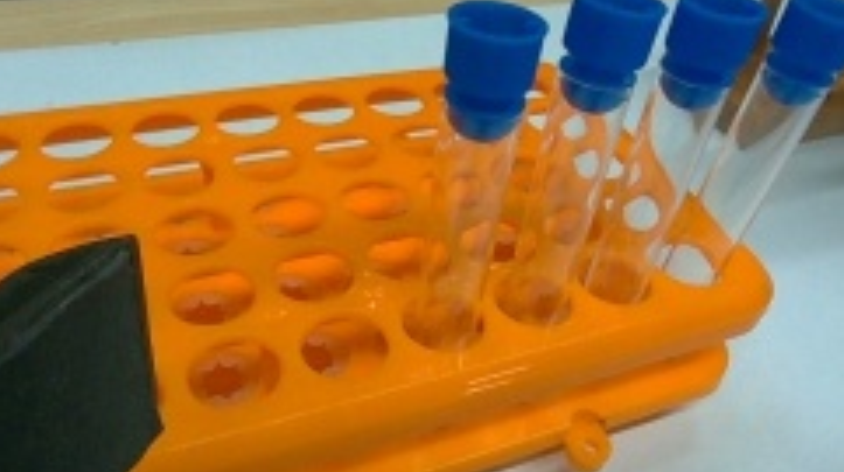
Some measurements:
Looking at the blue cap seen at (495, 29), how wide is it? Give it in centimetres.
1.4 cm
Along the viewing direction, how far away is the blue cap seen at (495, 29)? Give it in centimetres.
12.5 cm
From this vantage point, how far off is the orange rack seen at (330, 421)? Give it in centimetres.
14.7 cm
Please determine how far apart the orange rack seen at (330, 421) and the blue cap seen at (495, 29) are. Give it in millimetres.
79 mm
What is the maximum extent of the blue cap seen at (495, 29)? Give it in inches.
0.9 in
